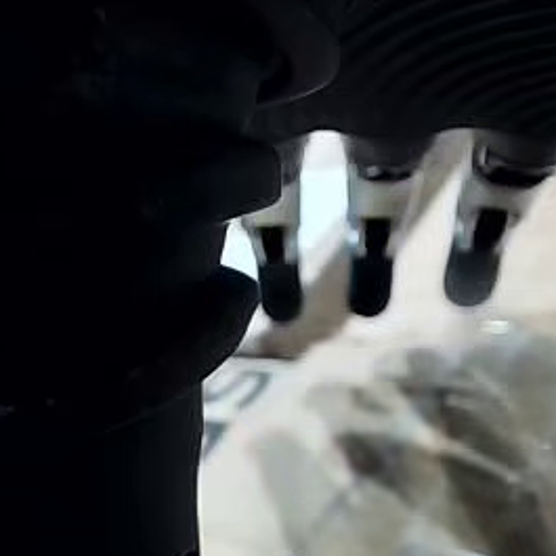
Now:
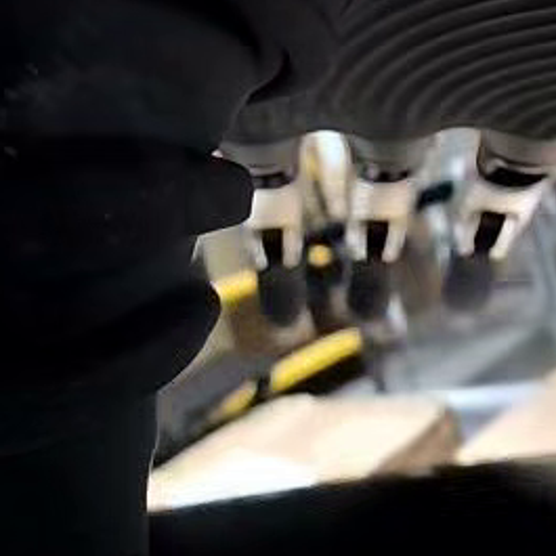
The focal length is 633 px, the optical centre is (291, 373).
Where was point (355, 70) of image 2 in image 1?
on the gripper
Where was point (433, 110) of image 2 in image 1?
on the gripper
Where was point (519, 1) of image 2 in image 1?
on the gripper
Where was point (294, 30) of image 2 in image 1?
on the gripper
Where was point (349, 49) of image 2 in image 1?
on the gripper
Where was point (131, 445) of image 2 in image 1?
on the gripper
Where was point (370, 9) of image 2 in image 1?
on the gripper
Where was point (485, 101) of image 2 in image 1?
on the gripper
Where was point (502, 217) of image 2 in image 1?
on the gripper
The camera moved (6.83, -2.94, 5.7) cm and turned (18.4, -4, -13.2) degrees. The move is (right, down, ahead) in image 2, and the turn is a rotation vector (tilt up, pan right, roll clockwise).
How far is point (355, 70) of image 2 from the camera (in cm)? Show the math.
In image 1: it moves with the camera, so can't triangulate
Depth: about 8.4 cm
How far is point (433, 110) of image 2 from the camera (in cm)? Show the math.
In image 1: it moves with the camera, so can't triangulate
Depth: about 9.4 cm
